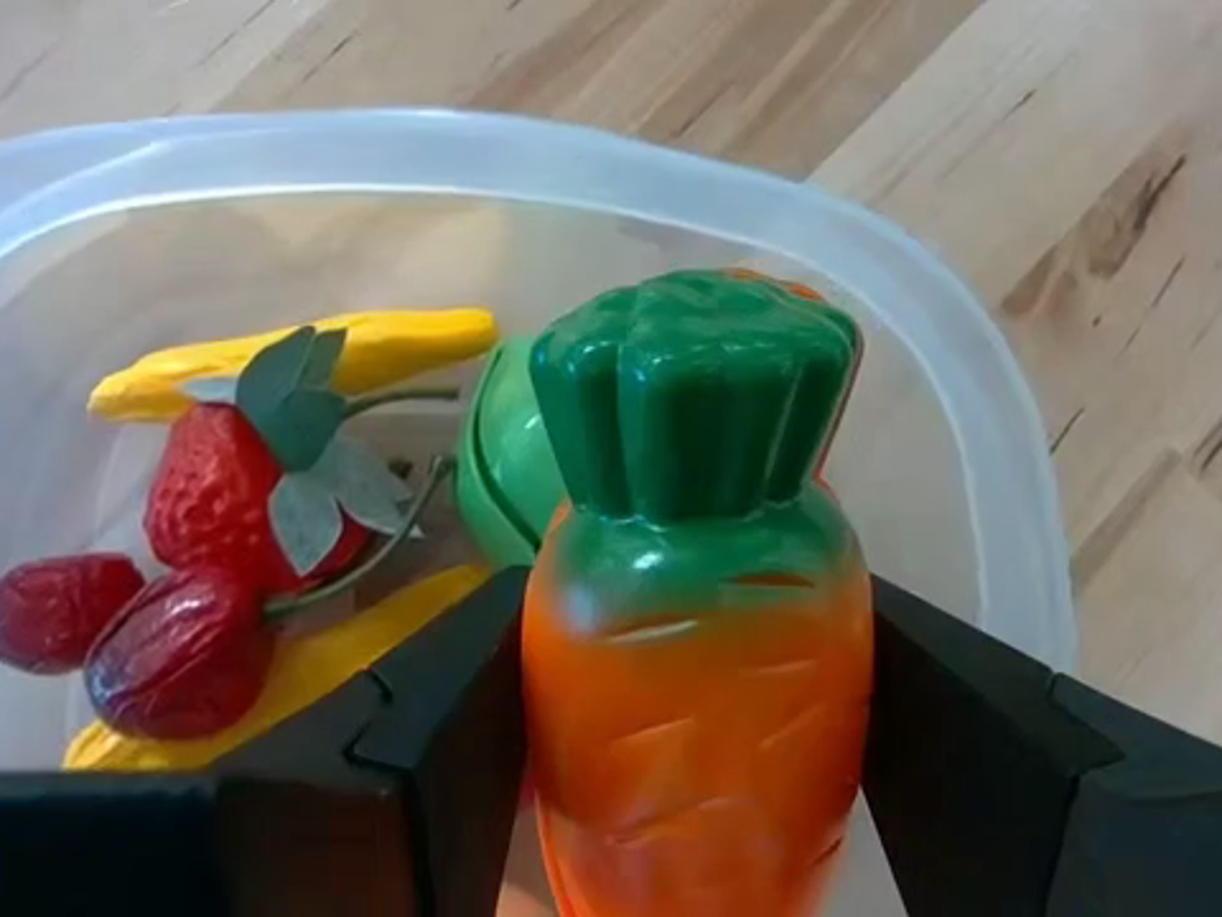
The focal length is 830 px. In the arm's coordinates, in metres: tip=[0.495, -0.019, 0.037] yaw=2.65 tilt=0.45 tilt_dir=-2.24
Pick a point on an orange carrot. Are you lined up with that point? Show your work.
Orange carrot: pixel (691, 648)
Where the gripper would land: (698, 610)
Offset right in the image ≈ -0.006 m
Offset up in the image ≈ -0.001 m
Image right, in the arm's axes = (cos(yaw), sin(yaw)) = (cos(2.65), sin(2.65)) = (-0.882, 0.472)
Image up, in the arm's axes = (-sin(yaw), cos(yaw)) = (-0.472, -0.882)
Move = offset right * image right + offset up * image up = -0.006 * (-0.882, 0.472) + (-0.001) * (-0.472, -0.882) = (0.006, -0.002) m
Target = tip + move = (0.495, -0.019) + (0.006, -0.002) = (0.501, -0.021) m
Length of the move = sqrt(0.006^2 + (-0.002)^2) = 0.006 m
Lined up (within 0.02 m)? 0.006 < 0.02, so yes
